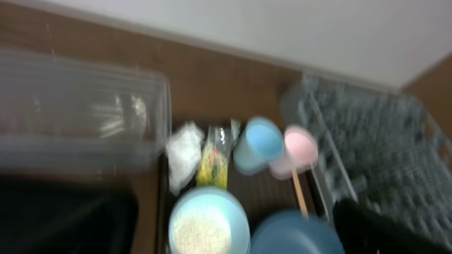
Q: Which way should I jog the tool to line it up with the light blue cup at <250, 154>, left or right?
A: right
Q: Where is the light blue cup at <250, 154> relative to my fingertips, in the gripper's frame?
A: right 1.5 inches, down 5.7 inches and forward 10.4 inches
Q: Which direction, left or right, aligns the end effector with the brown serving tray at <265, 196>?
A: right
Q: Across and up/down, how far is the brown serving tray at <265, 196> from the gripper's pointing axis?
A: right 2.9 inches and down 9.5 inches
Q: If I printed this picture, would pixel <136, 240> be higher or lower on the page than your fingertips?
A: lower
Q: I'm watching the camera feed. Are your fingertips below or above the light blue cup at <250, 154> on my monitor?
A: below
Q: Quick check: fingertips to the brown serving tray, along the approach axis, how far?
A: ~10.5 inches
